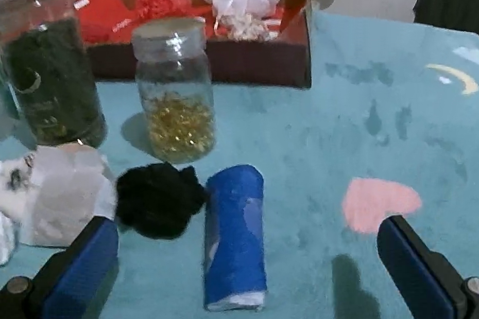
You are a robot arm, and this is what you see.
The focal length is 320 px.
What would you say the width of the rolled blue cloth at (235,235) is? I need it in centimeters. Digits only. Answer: 2.6
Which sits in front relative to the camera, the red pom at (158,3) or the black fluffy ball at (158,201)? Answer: black fluffy ball
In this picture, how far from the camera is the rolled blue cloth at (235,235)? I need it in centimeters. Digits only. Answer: 12.7
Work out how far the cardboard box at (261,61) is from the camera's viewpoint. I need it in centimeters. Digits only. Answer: 24.6
